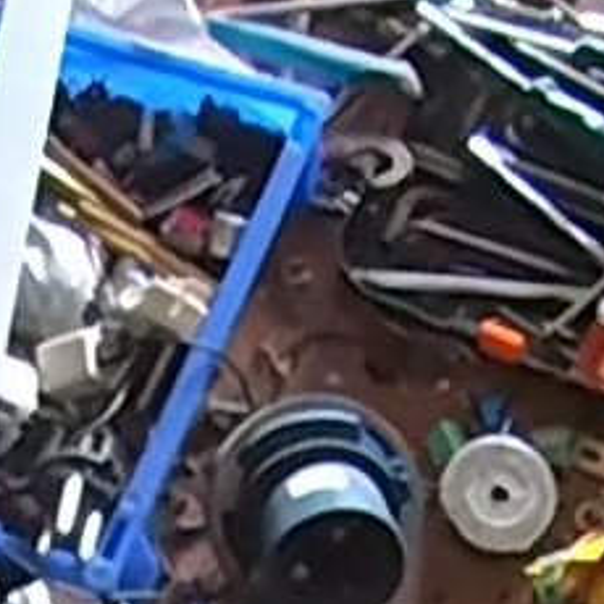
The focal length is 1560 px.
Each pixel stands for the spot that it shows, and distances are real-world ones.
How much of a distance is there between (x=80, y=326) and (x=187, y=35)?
197mm

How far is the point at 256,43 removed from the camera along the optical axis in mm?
1020

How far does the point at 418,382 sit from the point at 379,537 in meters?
0.171

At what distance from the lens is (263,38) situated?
1012 mm

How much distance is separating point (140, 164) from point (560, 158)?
0.258 m

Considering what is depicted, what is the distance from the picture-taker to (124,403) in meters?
0.841

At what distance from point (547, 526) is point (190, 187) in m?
0.277

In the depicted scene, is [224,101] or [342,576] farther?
[224,101]

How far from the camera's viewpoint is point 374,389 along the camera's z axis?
0.926m

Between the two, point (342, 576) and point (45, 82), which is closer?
point (342, 576)

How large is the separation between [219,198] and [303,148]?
6.0 cm

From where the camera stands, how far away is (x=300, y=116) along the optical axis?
3.009 ft

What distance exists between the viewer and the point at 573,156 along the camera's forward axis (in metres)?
0.953

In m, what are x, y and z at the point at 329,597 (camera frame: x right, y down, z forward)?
(0.014, 0.148, 0.793)

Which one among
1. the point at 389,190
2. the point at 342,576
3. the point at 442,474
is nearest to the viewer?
the point at 342,576

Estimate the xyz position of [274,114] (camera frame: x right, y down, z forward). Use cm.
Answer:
(-1.6, -11.2, 92.3)

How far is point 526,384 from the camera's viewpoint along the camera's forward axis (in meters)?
0.901

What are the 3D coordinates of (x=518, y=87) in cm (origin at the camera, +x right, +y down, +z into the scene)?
(14.0, -13.9, 99.6)

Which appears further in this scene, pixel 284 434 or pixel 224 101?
pixel 224 101

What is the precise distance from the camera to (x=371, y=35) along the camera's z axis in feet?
3.425

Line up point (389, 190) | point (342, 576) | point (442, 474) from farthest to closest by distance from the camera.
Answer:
1. point (389, 190)
2. point (442, 474)
3. point (342, 576)

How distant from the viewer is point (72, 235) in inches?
34.90

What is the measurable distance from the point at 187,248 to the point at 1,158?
0.116 metres
